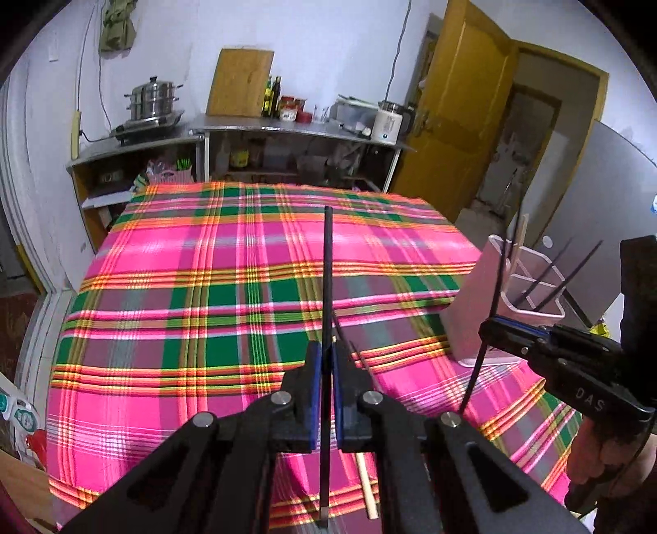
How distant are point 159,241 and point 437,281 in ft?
1.482

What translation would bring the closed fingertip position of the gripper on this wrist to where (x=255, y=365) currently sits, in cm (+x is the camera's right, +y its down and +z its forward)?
(-6.8, 4.7, 10.4)

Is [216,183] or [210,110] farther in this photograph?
[210,110]

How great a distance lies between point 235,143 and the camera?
3.967 ft

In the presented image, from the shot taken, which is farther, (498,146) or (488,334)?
(498,146)

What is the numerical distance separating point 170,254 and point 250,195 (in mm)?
224

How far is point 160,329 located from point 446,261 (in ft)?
1.561

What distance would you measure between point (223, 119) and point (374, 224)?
108.3 centimetres

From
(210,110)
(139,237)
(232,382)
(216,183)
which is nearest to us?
(232,382)

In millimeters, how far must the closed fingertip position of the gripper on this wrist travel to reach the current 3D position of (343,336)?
151

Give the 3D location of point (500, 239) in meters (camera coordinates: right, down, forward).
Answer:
(0.220, -0.054, 0.259)

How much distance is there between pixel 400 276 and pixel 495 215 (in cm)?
393.4

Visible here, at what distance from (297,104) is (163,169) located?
0.854 meters

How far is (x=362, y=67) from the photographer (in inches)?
45.93

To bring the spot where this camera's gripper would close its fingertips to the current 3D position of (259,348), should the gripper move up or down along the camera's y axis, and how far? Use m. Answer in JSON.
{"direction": "down", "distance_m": 0.033}

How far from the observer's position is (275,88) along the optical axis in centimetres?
111.5

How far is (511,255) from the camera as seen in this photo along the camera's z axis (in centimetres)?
21.4

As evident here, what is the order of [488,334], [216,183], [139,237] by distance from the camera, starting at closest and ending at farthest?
1. [488,334]
2. [139,237]
3. [216,183]

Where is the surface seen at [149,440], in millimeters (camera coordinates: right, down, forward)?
(-154, 139, 150)

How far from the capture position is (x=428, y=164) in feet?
4.751

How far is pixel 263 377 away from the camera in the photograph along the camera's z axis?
0.748ft

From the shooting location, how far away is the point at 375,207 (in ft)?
1.810

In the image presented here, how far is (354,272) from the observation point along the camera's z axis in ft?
1.169

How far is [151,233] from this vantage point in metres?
0.339

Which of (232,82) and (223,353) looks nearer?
(223,353)

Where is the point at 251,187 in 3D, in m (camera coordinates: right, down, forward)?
(-0.156, -0.203, 0.503)

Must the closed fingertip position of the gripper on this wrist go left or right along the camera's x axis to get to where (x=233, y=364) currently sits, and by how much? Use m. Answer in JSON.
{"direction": "left", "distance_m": 0.090}
